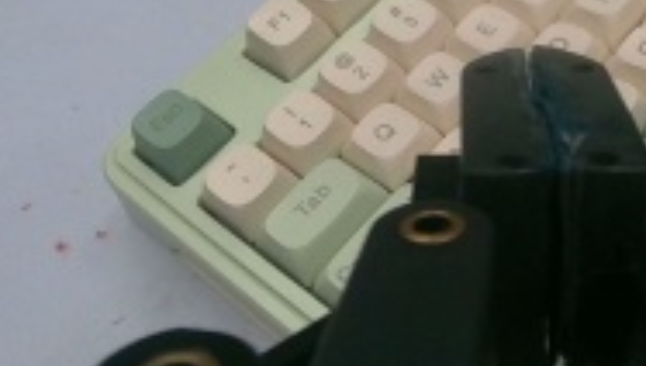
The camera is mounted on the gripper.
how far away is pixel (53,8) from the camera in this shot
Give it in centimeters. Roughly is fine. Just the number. 31
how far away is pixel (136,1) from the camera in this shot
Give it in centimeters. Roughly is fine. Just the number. 30
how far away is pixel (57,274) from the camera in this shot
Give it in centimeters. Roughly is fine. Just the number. 23
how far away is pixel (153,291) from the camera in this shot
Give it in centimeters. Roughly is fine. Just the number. 21
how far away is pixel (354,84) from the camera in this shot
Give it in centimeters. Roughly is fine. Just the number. 18
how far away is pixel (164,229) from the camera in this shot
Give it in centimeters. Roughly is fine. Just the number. 19
